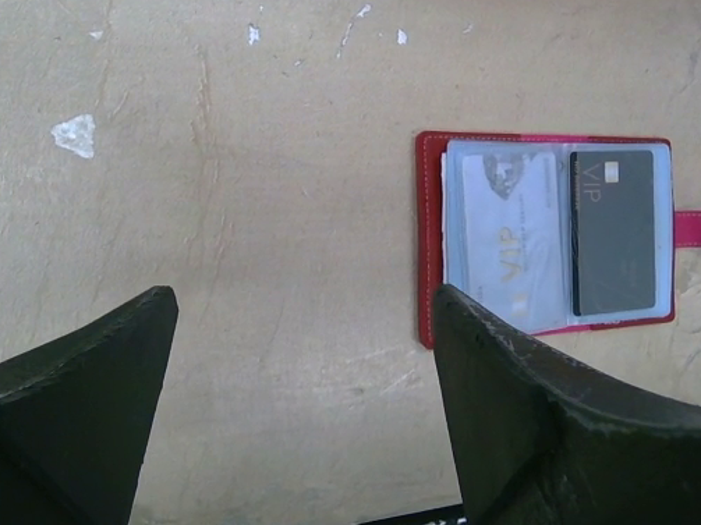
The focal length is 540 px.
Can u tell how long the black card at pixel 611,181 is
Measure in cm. I'd say 8.4 cm.
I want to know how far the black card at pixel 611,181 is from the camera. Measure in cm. 28.5 cm from the camera.
